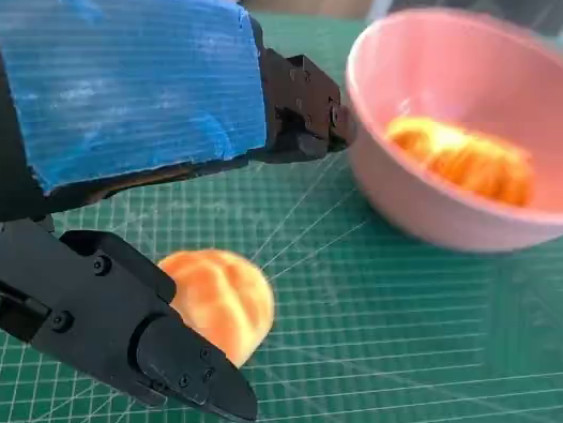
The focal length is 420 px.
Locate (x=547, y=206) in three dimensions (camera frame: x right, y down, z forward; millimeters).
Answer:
(183, -4, 292)

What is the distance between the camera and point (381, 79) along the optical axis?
1.097 ft

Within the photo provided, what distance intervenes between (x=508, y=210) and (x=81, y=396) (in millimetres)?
241

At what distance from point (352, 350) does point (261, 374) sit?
0.06m

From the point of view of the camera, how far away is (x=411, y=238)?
1.016 feet

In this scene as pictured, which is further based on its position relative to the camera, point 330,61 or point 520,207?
point 330,61

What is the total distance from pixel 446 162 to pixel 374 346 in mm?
123

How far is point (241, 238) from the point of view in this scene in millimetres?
286

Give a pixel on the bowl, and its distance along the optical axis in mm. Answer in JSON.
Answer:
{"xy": [487, 209], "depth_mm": 214}

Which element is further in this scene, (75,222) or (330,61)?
(330,61)

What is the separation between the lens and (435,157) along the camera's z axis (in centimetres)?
26.4

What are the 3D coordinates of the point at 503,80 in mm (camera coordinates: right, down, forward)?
(181, -106, 347)

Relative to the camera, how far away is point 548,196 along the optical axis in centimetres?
29.8

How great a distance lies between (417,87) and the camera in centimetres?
36.2

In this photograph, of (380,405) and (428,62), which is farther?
(428,62)

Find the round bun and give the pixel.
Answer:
[216,300]

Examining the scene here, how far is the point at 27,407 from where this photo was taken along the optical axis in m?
0.21

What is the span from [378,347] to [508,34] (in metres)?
0.26

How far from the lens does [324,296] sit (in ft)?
0.89
